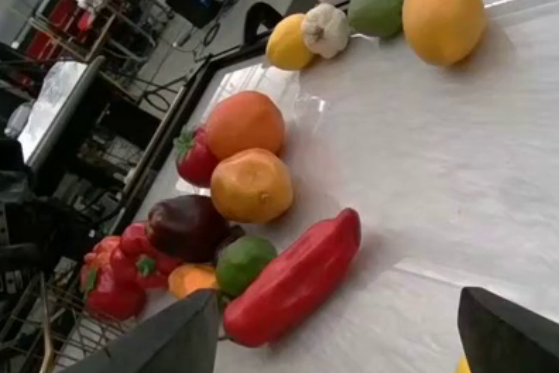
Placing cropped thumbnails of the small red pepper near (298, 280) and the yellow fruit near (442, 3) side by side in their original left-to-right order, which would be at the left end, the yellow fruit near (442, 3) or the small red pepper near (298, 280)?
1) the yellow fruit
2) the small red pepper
2
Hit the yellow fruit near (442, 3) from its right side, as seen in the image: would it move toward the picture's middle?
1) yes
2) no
1
